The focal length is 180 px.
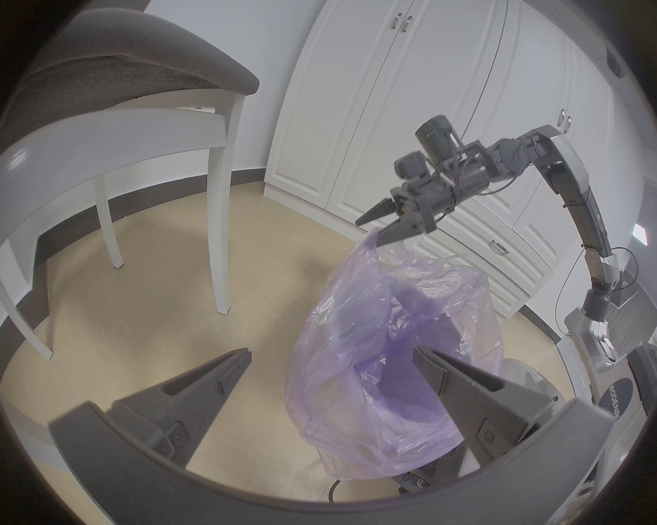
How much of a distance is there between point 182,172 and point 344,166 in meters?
0.733

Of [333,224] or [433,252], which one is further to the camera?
[333,224]

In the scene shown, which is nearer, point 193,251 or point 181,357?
point 181,357

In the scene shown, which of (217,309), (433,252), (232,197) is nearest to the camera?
(217,309)

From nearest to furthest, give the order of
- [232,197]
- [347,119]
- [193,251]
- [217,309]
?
1. [217,309]
2. [193,251]
3. [347,119]
4. [232,197]

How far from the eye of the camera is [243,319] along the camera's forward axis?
0.385m

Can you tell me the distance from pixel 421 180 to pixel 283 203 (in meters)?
0.856

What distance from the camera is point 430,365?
0.229 feet

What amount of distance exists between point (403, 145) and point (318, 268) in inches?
23.20

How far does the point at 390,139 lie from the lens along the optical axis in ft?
1.964

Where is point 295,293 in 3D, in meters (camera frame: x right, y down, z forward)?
(-0.094, 0.086, 0.503)

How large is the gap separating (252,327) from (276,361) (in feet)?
0.313

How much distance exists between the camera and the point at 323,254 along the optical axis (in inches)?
27.66

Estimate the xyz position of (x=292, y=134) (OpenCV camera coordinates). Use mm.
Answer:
(-170, -623, 726)

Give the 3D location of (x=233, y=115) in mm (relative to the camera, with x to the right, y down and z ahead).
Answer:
(-112, -176, 156)

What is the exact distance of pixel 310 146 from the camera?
0.728m

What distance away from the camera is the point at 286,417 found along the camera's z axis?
10.17 inches

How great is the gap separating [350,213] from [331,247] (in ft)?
0.646

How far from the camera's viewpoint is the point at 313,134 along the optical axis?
2.287 ft

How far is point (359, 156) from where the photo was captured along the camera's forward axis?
0.678 meters

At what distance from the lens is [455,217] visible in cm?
62.9

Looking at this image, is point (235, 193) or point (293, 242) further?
point (235, 193)

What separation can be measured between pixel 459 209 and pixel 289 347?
0.786 m
